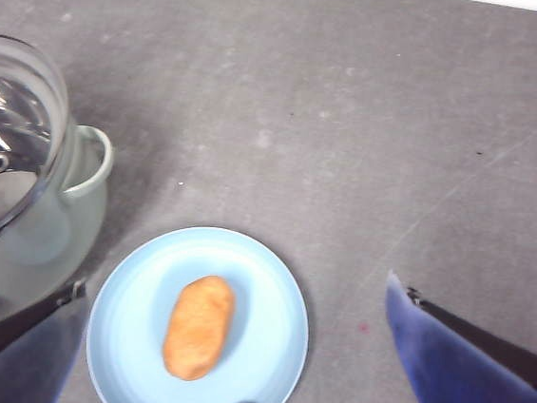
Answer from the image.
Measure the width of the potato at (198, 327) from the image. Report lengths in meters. 0.050 m.
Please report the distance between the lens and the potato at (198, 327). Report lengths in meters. 0.356 m.
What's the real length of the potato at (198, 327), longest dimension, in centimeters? 8.9 cm.
